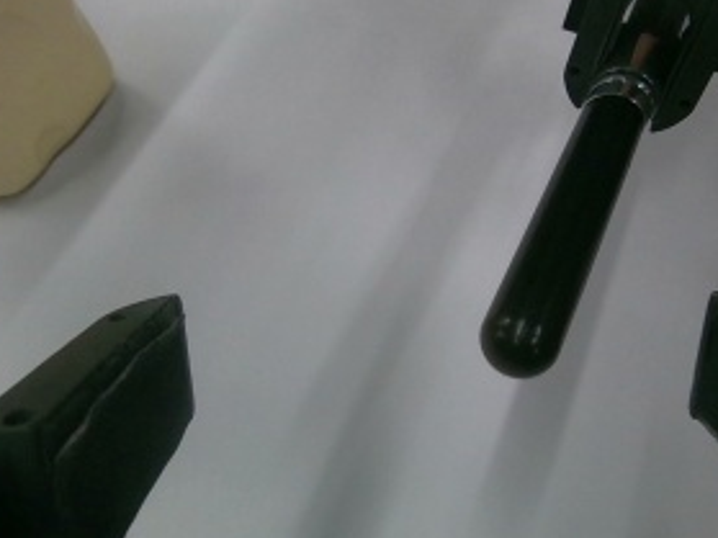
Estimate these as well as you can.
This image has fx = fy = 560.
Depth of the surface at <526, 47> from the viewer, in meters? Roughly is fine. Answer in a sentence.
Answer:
The surface at <526, 47> has a depth from the camera of 0.24 meters.
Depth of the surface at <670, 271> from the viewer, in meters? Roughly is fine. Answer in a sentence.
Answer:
The surface at <670, 271> has a depth from the camera of 0.19 meters.
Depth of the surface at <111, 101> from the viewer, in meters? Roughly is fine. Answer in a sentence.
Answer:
The surface at <111, 101> has a depth from the camera of 0.24 meters.
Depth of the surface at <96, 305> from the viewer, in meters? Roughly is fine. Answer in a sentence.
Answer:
The surface at <96, 305> has a depth from the camera of 0.19 meters.
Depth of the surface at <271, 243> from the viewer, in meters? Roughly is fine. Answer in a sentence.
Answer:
The surface at <271, 243> has a depth from the camera of 0.20 meters.
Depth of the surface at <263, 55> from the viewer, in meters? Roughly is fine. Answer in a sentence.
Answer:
The surface at <263, 55> has a depth from the camera of 0.25 meters.
